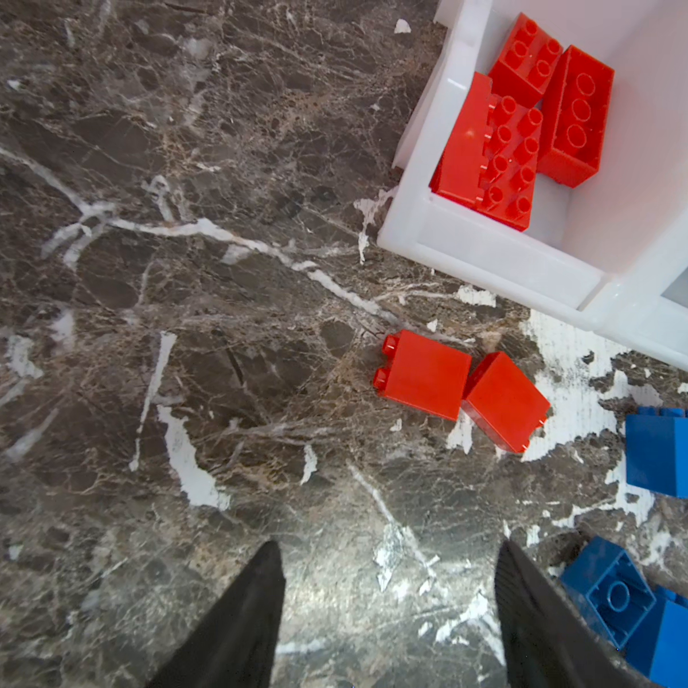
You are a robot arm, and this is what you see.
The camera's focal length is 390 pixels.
Operator: How wide must the gripper open to fit around the red lego @ 422,378 in centimetres? Digits only.
Robot: 3.9
